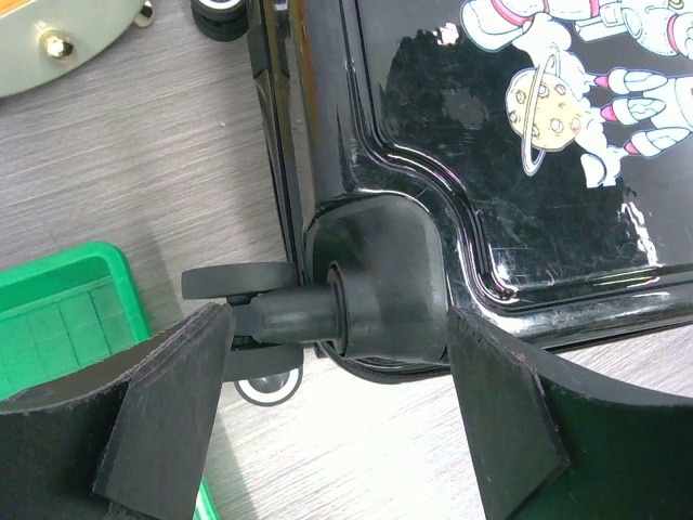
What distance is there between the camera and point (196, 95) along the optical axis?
0.393m

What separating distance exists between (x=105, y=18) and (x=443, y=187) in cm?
32.4

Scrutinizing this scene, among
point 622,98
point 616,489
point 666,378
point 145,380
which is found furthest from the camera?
point 666,378

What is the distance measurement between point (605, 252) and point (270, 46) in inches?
8.82

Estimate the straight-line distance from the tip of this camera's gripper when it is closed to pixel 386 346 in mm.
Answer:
38

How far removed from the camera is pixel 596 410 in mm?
62

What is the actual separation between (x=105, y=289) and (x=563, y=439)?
373 mm

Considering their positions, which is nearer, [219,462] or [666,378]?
[219,462]

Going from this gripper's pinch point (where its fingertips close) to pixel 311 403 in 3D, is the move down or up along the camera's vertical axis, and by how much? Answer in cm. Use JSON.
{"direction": "down", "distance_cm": 10.7}

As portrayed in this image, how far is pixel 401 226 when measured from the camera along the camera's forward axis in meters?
0.173

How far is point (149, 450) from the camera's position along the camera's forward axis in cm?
8.7

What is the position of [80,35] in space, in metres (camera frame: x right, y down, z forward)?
(-0.209, -0.178, 0.330)

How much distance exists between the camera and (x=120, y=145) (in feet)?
1.227

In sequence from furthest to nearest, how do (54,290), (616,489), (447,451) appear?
(447,451) → (54,290) → (616,489)

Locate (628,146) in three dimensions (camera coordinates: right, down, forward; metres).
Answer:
(0.133, -0.055, 0.198)

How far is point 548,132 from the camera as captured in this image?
191 millimetres

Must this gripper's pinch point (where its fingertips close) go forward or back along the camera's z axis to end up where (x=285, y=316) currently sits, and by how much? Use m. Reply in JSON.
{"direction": "forward", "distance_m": 0.028}

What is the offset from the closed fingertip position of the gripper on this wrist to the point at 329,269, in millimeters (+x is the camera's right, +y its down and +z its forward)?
(-5, -15, 45)

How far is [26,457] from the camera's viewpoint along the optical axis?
0.179ft

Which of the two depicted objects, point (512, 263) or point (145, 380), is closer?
point (145, 380)

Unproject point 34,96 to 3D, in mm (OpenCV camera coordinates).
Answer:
(-273, -144, 366)

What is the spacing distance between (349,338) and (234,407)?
0.763 feet

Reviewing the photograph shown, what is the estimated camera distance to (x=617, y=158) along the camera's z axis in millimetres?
196

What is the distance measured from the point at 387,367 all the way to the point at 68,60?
34.9cm

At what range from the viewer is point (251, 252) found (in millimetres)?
384

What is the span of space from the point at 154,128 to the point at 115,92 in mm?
47

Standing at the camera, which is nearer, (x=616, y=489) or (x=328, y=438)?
(x=616, y=489)
